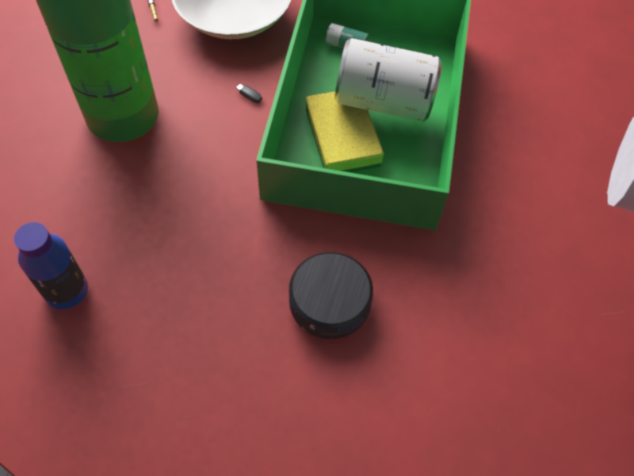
Operator: Range to the spot at (305,182)?
Robot: 29.2 inches.
Operator: How distant is the spot at (177,31) from the sponge at (343,135)?
Robot: Close to 11.3 inches.
Operator: Please compute the straight-line distance between the plug at (250,94) and the spot at (399,34).
Robot: It comes to 8.7 inches.
Operator: Guess how far the plug at (250,94) is from the lens.
Robot: About 33.8 inches.
